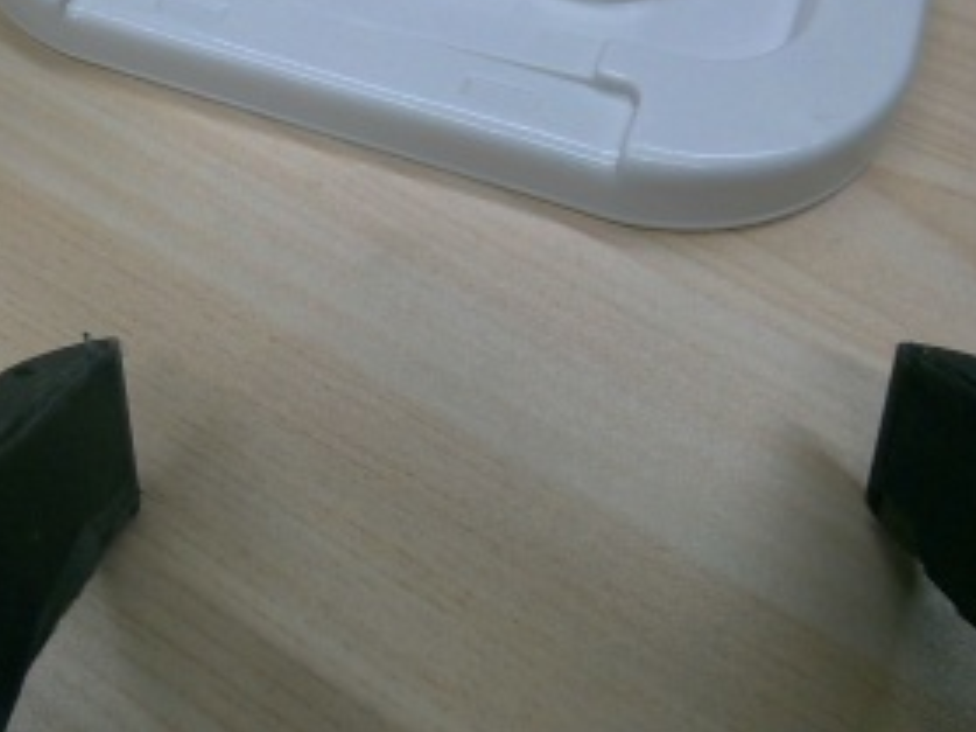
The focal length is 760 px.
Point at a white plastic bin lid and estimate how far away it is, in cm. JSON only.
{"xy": [638, 54], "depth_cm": 11.4}
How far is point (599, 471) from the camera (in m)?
0.098
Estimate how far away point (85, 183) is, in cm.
11.9
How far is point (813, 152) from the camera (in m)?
0.107
